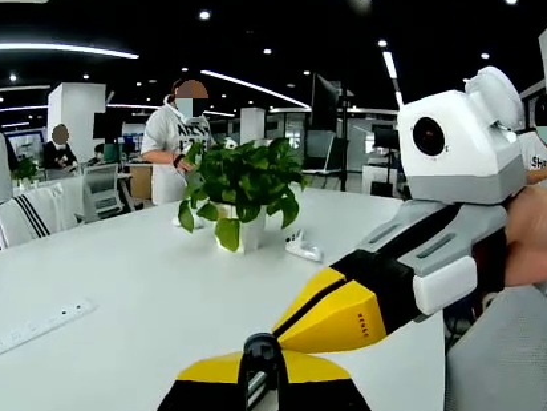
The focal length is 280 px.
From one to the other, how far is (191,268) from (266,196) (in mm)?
249

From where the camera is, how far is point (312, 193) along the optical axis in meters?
1.646

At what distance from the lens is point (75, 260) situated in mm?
619

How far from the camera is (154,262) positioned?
64.8 cm

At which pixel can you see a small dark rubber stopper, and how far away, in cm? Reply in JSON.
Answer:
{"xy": [259, 351], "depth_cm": 10.9}

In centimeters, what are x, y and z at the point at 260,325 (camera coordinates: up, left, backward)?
(-19.4, 1.9, -42.6)

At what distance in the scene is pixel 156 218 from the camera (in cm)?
107.1

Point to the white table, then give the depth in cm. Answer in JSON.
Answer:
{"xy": [85, 374], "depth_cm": 26.3}

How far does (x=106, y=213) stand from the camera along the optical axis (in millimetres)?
2728

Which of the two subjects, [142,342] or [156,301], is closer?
[142,342]

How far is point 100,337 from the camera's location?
1.137 ft

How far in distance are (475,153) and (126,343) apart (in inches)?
18.24

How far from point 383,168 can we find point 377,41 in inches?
76.18

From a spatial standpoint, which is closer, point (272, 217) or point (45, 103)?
point (272, 217)

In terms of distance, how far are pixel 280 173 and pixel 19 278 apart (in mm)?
744

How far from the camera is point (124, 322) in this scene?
1.295ft

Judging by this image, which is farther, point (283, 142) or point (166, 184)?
point (166, 184)

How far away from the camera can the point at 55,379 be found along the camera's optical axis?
0.234m

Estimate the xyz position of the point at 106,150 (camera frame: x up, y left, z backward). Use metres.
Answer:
(0.807, 2.283, -3.343)
